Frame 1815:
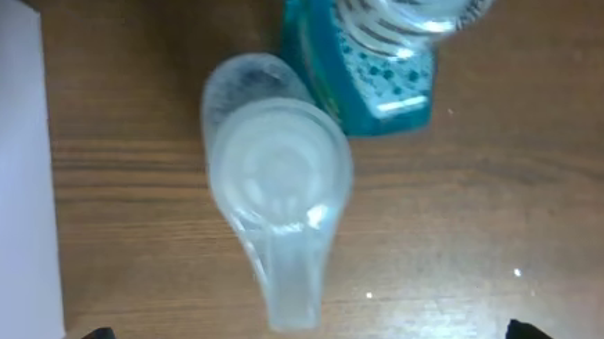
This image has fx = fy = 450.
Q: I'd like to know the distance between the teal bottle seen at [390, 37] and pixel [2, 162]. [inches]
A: 7.3 in
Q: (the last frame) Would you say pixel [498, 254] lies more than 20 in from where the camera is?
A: no
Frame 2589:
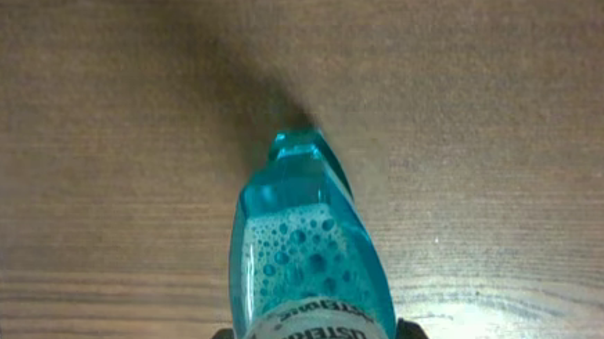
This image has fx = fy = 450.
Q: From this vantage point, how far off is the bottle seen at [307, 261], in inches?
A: 3.8 in
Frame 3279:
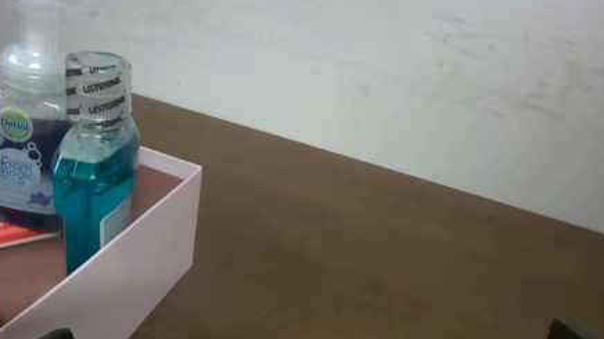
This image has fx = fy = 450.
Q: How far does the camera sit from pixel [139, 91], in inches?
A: 27.0 in
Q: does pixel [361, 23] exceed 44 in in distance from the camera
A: no
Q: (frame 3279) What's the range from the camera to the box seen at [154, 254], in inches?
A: 11.4 in
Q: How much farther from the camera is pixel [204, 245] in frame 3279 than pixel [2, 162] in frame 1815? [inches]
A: 7.5 in
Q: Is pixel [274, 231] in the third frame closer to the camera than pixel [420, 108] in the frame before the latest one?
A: no
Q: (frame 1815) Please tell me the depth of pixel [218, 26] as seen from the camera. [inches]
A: 10.4 in
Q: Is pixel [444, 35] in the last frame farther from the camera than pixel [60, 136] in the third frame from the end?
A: yes
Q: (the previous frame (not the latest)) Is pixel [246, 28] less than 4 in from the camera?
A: no
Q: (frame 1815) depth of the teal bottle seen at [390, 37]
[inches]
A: 4.4 in
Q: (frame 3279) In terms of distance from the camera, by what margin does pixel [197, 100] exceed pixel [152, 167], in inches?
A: 13.0 in
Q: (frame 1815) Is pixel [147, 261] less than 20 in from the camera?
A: yes
